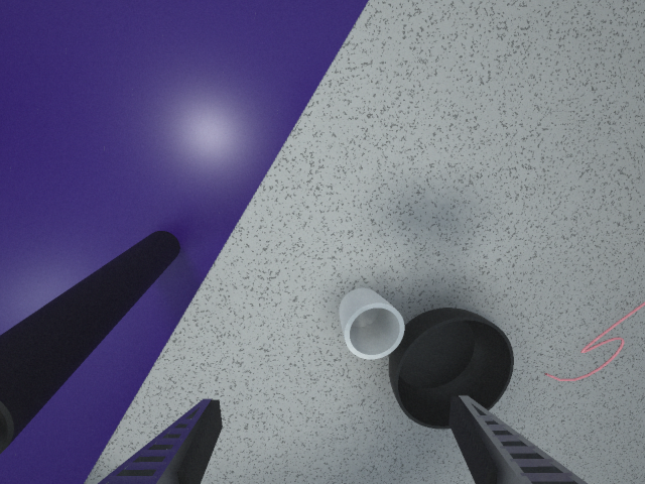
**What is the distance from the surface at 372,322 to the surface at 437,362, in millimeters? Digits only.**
100

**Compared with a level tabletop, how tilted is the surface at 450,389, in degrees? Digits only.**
60

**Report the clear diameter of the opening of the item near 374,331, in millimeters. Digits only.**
49

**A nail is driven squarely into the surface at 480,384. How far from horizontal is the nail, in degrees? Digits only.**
15

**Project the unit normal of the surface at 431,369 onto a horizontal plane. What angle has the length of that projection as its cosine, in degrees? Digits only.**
90

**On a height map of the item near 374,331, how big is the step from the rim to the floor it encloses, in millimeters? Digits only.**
46

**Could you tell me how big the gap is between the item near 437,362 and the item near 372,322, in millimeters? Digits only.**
11

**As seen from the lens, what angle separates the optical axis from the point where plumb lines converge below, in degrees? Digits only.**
17

